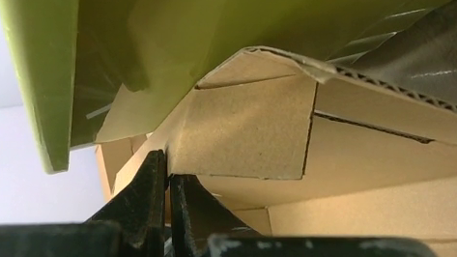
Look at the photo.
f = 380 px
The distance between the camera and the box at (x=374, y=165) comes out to 6 inches.
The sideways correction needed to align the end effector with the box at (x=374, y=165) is 4 inches to the right.
